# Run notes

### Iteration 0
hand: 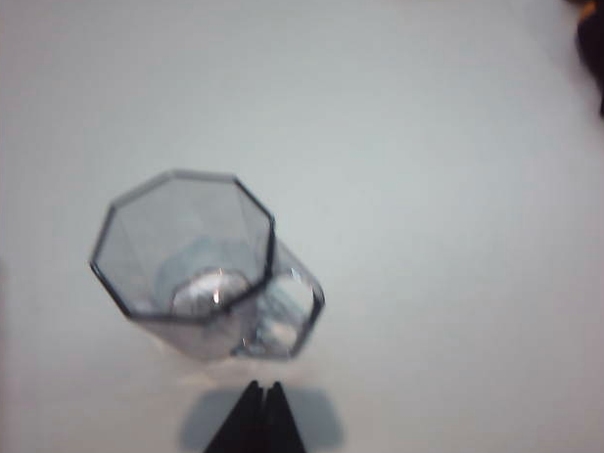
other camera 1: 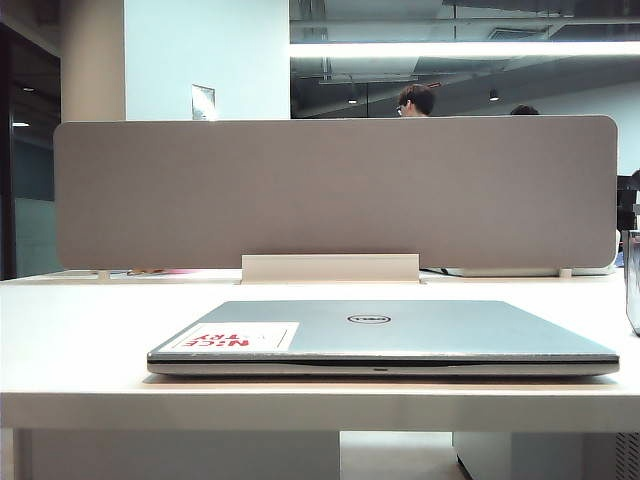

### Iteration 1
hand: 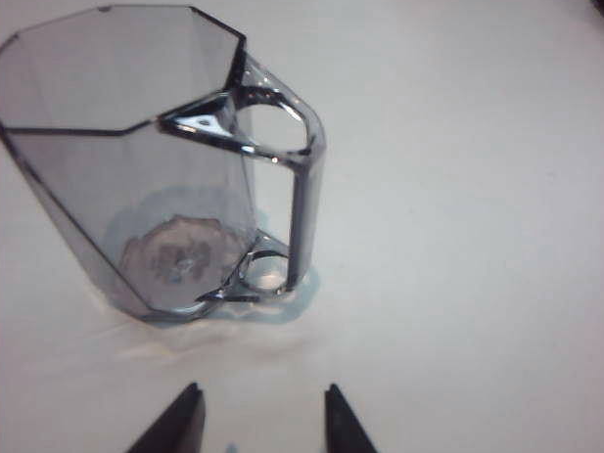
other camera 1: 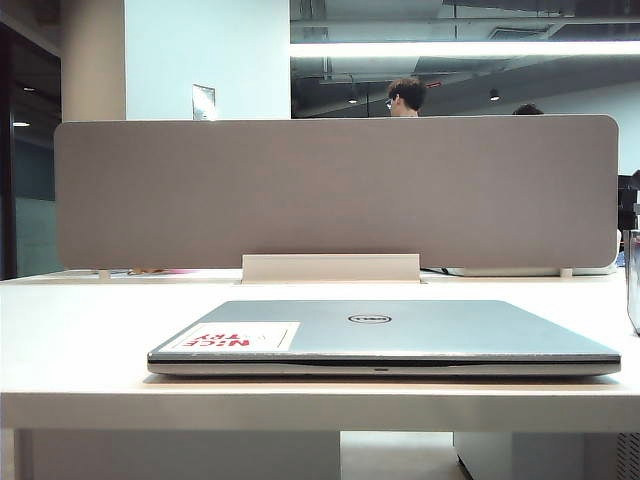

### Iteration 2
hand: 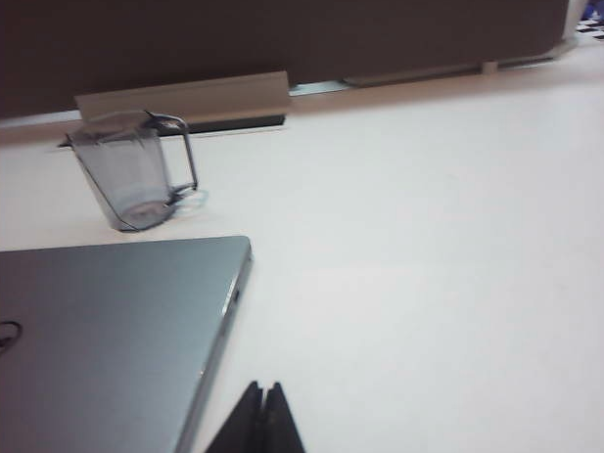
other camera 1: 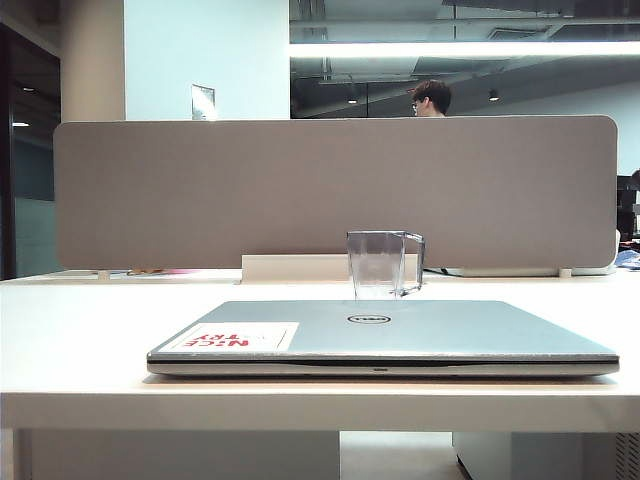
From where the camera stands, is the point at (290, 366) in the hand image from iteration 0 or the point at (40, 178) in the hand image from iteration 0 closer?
point at (290, 366) in the hand image from iteration 0
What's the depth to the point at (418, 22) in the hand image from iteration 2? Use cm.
65.3
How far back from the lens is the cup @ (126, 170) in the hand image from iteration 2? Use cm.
42.7
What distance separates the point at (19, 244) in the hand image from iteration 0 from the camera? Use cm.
30.6
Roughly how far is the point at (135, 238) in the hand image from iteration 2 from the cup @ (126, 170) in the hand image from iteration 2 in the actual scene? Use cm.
6.7
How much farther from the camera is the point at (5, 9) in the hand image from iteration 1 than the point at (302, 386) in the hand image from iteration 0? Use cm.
14.0
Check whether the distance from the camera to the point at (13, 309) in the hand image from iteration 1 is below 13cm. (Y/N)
N
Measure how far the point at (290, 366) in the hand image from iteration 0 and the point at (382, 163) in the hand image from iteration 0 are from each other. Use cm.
17.5
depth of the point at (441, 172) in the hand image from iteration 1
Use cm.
25.5
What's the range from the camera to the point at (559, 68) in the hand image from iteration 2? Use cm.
67.7
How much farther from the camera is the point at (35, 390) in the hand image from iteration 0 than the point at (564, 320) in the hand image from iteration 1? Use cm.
7.1
